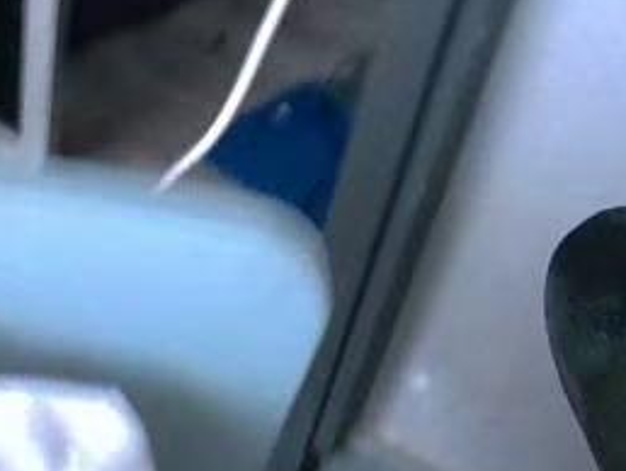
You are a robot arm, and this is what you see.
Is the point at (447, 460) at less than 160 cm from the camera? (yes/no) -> Yes
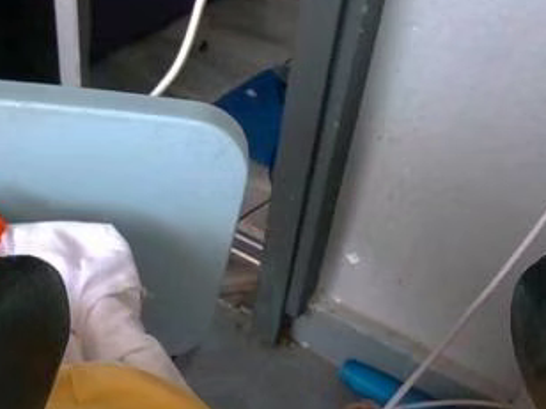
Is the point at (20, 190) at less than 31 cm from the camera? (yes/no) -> No
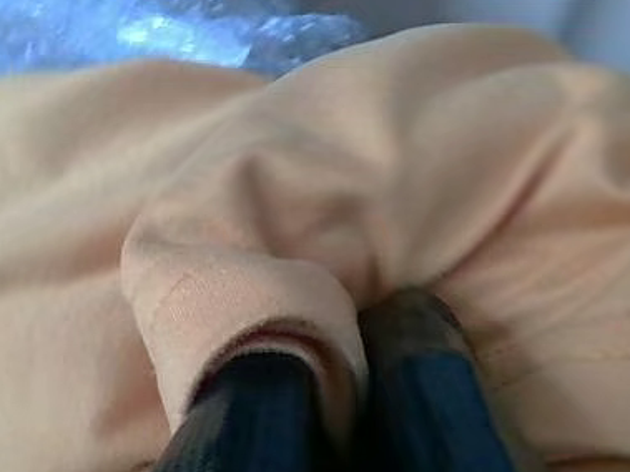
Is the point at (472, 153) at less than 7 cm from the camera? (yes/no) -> No
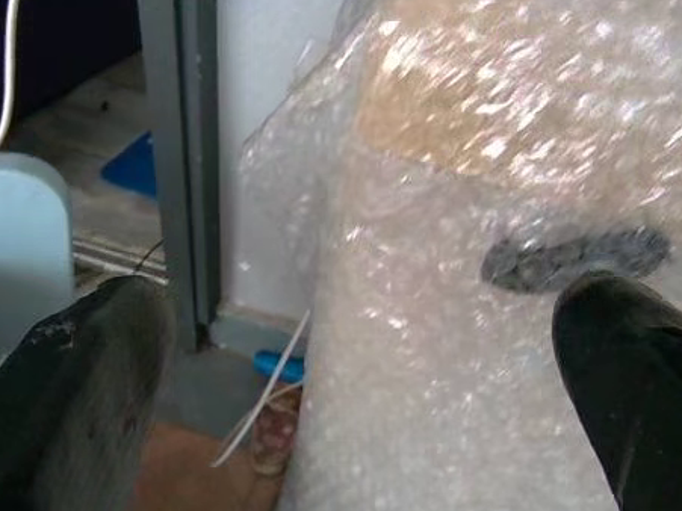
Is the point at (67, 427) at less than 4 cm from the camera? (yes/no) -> No
